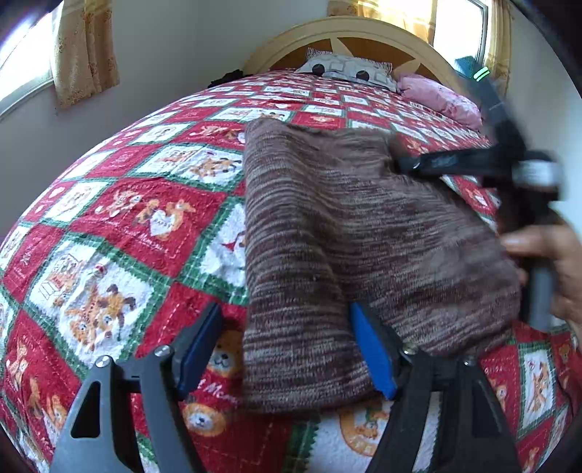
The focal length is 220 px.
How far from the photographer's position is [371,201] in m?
0.15

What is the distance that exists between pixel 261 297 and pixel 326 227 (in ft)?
0.18

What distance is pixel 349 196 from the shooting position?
152 mm

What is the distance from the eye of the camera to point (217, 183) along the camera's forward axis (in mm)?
204

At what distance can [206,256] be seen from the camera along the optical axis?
0.472ft

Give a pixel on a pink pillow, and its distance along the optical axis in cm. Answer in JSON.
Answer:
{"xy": [440, 99], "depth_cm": 83.7}

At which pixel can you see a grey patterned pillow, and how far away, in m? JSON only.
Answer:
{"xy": [349, 71], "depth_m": 0.979}

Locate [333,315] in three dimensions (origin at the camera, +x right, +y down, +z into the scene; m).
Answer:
(0.022, 0.030, 0.096)

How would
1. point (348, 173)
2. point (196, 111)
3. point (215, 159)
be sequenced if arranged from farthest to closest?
point (196, 111) → point (215, 159) → point (348, 173)

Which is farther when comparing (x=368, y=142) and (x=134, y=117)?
(x=134, y=117)

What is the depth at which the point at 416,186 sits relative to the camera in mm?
172

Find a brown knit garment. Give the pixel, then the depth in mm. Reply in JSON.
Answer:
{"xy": [327, 233], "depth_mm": 122}

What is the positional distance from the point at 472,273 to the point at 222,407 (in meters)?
0.18

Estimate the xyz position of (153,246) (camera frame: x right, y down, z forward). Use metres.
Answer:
(-0.097, -0.001, 0.144)

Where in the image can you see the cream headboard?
(346, 31)

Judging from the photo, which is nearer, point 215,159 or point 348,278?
point 348,278

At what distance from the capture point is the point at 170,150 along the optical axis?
252 millimetres

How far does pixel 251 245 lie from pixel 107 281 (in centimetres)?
11.3

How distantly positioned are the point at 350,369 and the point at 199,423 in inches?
3.05

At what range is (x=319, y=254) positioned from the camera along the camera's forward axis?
0.353 feet

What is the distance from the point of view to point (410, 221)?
143mm
